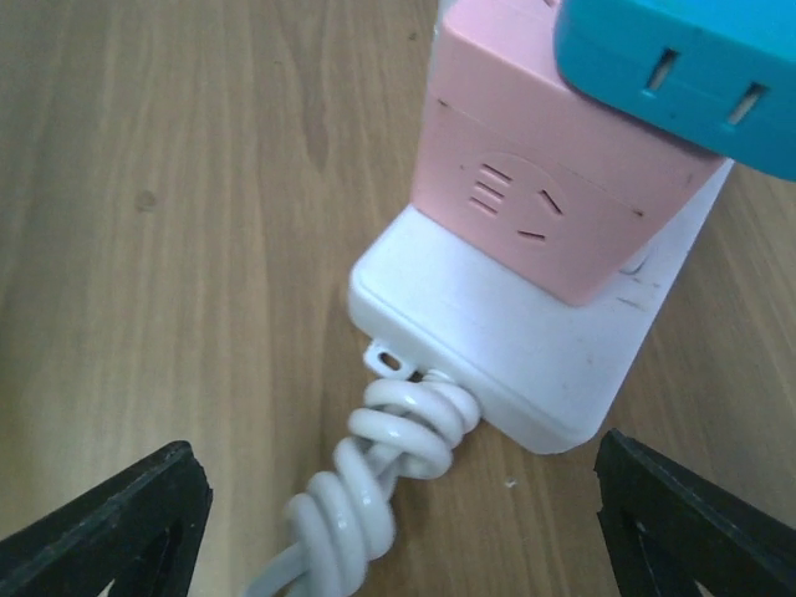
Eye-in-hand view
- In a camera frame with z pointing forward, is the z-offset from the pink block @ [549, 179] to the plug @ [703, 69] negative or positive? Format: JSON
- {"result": "negative"}
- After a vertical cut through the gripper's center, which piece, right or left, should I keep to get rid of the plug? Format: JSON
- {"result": "left"}
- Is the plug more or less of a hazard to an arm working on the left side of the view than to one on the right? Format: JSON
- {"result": "less"}
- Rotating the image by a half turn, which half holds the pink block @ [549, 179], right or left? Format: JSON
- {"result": "left"}
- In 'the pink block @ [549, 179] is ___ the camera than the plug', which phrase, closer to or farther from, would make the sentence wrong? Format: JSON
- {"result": "closer to"}
